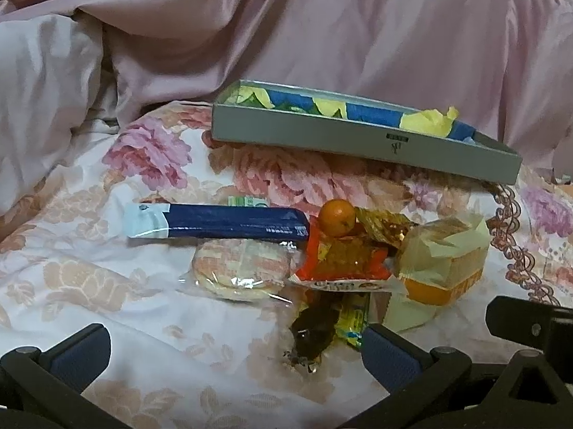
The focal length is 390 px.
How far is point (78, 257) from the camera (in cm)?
29.5
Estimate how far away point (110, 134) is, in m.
0.51
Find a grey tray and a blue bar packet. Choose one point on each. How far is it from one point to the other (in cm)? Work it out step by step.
Grey tray: at (484, 160), depth ≈ 34.3 cm
Blue bar packet: at (146, 221), depth ≈ 31.4 cm
Difference in the image plane ≈ 34.1 cm
Depth difference = 34.3 − 31.4 = 2.9 cm
Straight-line distance = √(difference in the image plane² + depth difference²) = √(34.1² + 2.9²) = 34.2 cm
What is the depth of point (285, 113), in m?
0.35
